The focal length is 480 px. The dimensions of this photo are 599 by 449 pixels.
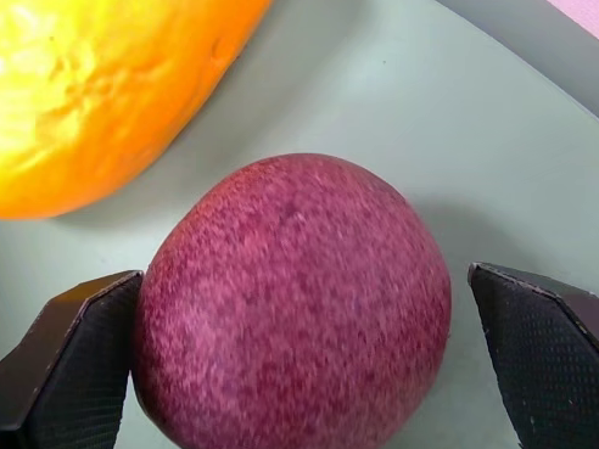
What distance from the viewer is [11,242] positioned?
0.474 ft

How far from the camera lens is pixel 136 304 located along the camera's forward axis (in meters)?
0.084

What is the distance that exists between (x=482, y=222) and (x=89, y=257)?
107 millimetres

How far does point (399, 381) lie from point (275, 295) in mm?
24

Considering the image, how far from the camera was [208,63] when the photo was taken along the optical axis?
0.118 meters

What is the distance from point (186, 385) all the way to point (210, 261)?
1.9cm

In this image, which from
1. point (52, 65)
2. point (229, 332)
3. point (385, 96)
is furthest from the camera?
point (385, 96)

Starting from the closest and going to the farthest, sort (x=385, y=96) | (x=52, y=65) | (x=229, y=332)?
(x=229, y=332) < (x=52, y=65) < (x=385, y=96)

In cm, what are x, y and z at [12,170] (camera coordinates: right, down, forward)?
(-6.4, -1.2, 10.2)

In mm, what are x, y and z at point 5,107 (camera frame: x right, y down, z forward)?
(-63, -25, 99)

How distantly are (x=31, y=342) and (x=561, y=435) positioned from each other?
7.8 centimetres

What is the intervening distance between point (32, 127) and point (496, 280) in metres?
0.099

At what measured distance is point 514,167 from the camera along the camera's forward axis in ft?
0.390

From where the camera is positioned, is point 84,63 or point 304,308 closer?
point 304,308

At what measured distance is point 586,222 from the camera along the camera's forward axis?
4.41 inches

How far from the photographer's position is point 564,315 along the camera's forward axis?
2.85 inches

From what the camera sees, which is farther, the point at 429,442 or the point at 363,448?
the point at 429,442

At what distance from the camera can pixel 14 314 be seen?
0.453 feet

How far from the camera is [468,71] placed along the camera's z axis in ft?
0.423

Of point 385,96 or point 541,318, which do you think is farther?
point 385,96

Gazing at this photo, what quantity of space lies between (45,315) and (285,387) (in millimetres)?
37

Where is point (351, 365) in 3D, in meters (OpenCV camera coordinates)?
(0.007, 0.020, 0.069)

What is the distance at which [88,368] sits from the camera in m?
0.067
